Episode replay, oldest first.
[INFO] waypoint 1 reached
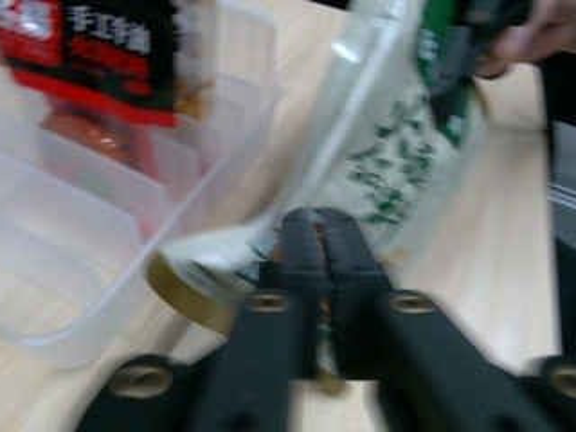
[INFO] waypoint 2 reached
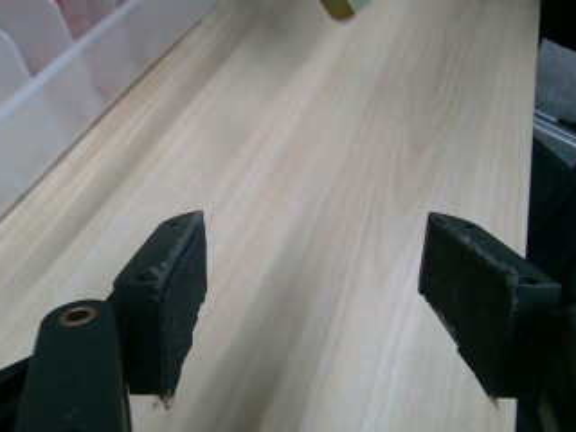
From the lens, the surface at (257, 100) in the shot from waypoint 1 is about 26.2 centimetres away.
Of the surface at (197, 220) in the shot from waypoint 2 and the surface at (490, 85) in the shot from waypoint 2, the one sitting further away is the surface at (490, 85) in the shot from waypoint 2.
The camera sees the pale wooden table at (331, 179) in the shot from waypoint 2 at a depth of 20.4 centimetres.
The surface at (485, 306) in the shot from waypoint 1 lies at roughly 24.1 centimetres from the camera.
